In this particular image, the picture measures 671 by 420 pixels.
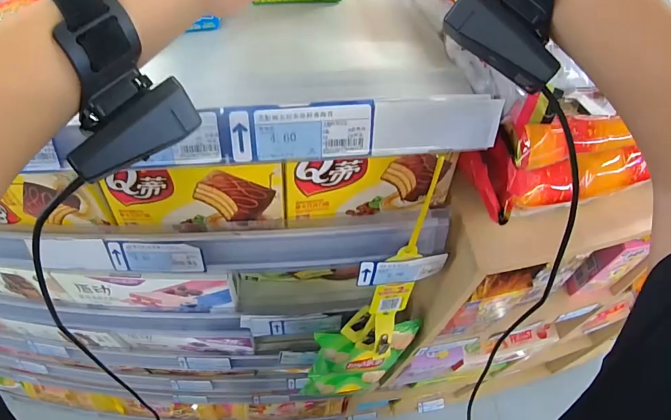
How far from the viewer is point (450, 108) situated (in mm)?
284

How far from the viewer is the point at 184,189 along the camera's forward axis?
0.340 meters

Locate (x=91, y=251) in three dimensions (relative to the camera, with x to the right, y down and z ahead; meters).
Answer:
(-0.234, 0.049, 0.361)

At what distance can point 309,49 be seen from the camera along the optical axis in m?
0.327

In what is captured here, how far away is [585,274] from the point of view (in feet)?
1.934

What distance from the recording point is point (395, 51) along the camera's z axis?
33.4 cm

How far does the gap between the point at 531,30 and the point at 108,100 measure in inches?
9.10

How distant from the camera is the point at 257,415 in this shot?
3.738ft

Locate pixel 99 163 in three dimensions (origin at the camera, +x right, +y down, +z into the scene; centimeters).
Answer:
(-11.2, -2.0, 17.7)

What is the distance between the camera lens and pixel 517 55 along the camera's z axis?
0.209m

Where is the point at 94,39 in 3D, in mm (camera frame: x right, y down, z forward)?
(-103, -72, 149)

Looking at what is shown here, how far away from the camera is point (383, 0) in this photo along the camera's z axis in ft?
1.275

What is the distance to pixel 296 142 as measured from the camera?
27.2 centimetres

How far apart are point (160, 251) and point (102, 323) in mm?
332

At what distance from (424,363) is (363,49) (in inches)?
20.71

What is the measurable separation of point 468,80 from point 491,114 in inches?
1.80
